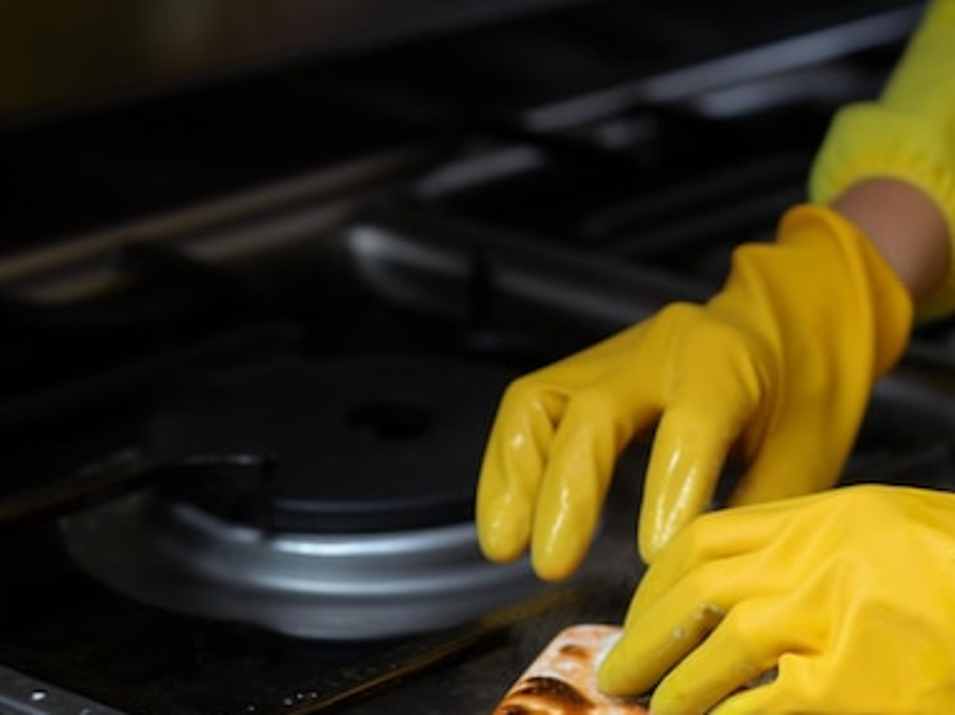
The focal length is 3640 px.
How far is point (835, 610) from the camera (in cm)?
124.0
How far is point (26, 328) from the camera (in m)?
1.581
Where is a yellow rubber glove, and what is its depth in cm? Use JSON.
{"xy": [933, 605], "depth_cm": 124.7}
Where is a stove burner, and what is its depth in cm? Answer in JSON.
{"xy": [313, 502], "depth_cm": 143.9}
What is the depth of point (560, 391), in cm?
138.9
